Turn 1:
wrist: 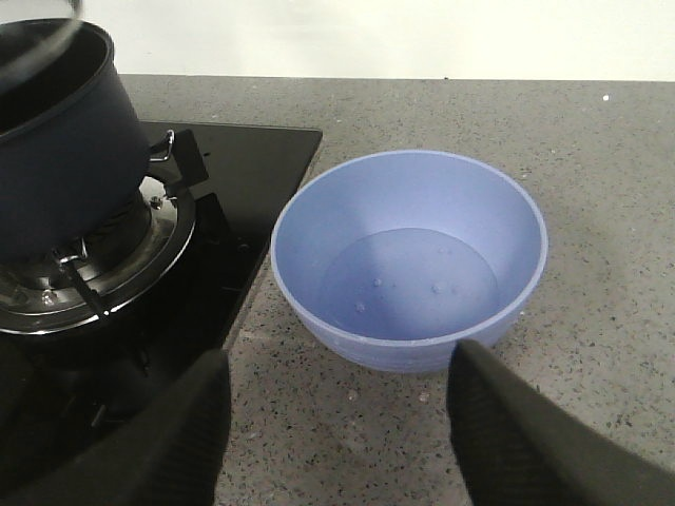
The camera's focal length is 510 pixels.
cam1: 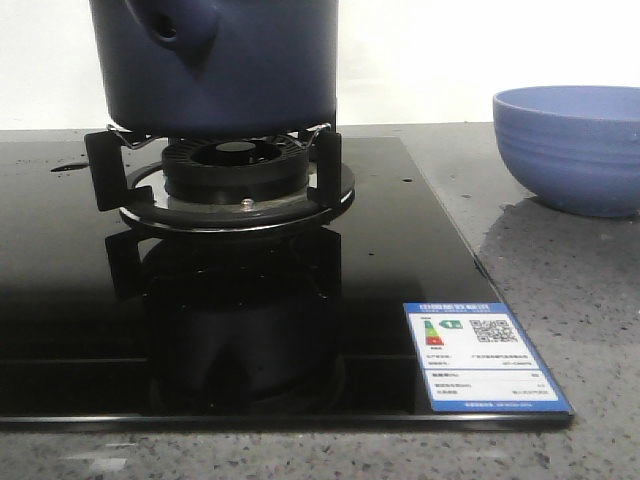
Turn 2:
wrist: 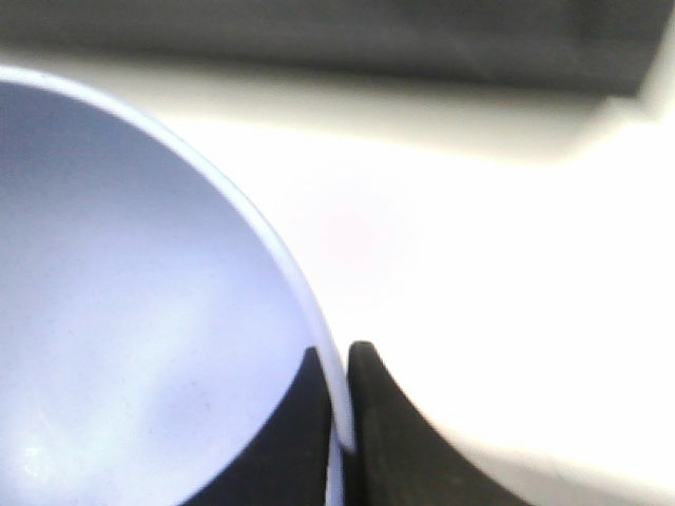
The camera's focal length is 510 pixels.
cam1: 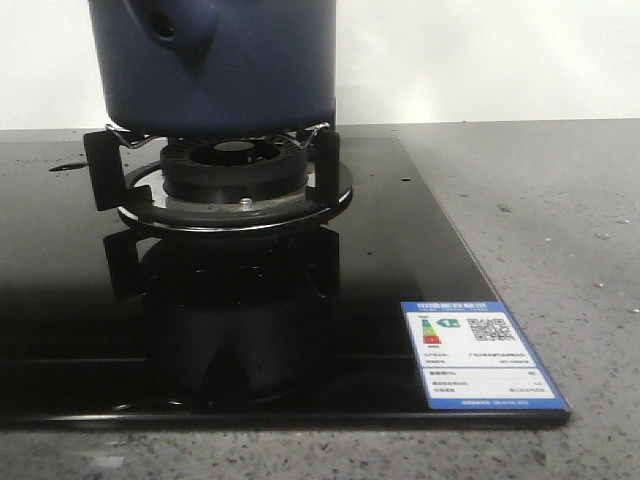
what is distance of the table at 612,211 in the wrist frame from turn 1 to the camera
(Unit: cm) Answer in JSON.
{"result_cm": 37.1}
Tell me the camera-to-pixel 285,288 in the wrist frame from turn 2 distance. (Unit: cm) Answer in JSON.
{"result_cm": 13.4}
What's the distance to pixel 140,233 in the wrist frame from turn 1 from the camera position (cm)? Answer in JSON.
{"result_cm": 38.6}
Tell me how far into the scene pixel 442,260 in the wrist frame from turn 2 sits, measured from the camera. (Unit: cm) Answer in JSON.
{"result_cm": 37.1}
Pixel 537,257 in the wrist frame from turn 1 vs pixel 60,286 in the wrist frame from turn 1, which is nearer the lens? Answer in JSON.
{"result": "pixel 537,257 in the wrist frame from turn 1"}
